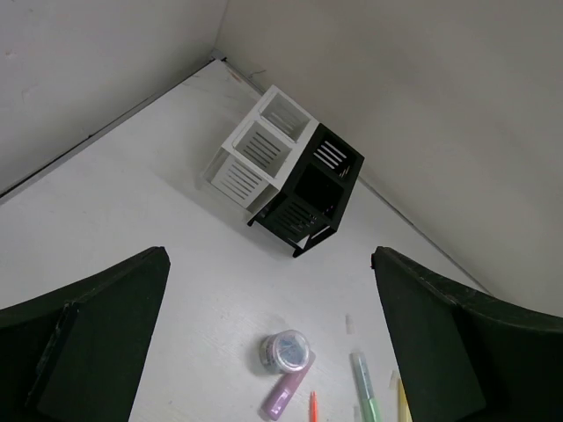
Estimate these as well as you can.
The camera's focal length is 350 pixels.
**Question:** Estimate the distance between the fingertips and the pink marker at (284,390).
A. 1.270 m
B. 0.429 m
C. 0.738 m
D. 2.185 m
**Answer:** B

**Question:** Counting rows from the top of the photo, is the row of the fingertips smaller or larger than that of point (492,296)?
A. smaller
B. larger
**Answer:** A

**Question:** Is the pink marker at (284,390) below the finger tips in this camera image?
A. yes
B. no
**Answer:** A

